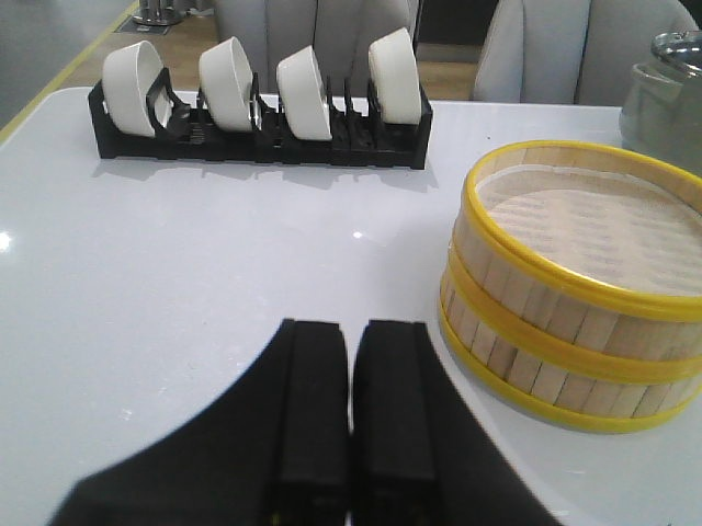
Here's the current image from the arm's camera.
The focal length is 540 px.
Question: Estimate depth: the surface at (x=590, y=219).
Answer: 17.9 inches

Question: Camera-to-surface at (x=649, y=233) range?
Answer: 17.4 inches

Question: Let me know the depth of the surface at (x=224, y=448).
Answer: 2.9 inches

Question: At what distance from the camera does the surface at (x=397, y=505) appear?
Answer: 2.8 inches

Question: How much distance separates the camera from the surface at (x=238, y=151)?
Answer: 26.3 inches

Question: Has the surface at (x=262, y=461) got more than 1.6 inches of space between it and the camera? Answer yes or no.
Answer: Yes

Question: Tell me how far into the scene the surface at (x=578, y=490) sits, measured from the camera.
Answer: 14.1 inches

